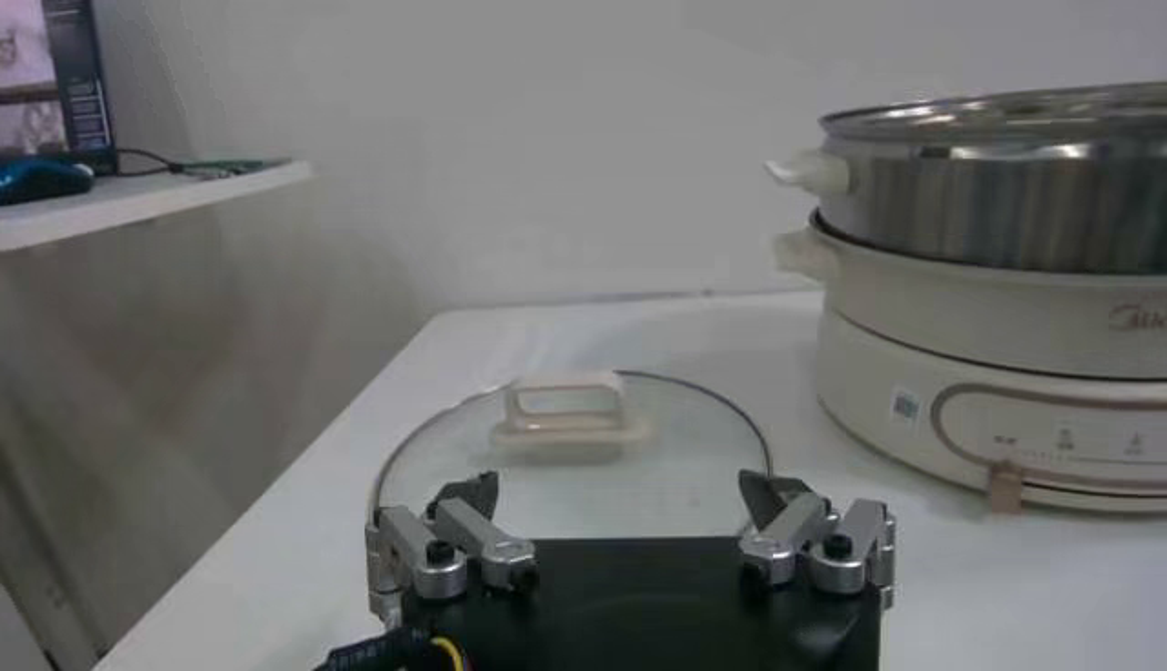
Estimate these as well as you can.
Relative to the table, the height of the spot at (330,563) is 0 mm.
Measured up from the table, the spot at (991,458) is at 35 mm.
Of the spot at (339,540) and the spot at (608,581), the spot at (339,540) is lower.
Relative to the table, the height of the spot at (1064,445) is 52 mm.
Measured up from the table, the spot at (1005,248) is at 158 mm.
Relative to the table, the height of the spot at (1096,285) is 143 mm.
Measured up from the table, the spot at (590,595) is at 153 mm.
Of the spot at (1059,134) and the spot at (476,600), the spot at (476,600) is lower.
